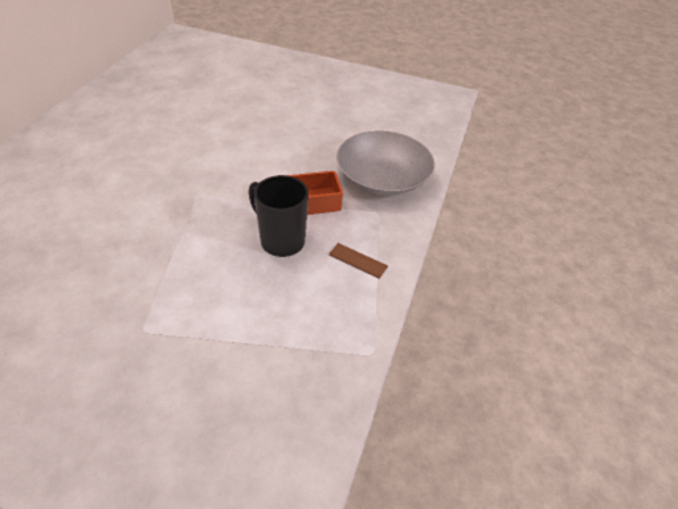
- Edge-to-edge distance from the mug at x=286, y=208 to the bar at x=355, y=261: 4.5 cm
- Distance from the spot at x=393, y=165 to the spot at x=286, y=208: 33.3 cm
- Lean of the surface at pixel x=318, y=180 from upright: 1°
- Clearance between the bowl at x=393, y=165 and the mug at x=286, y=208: 12.2 cm
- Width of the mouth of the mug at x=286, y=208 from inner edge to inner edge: 7.4 cm
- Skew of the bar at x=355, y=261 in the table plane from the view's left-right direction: 30°
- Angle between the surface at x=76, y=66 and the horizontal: 90°
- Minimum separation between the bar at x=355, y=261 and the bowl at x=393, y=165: 11.8 cm
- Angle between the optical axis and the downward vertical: 43°
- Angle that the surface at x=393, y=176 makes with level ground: 0°
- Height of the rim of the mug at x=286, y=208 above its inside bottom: 9.9 cm
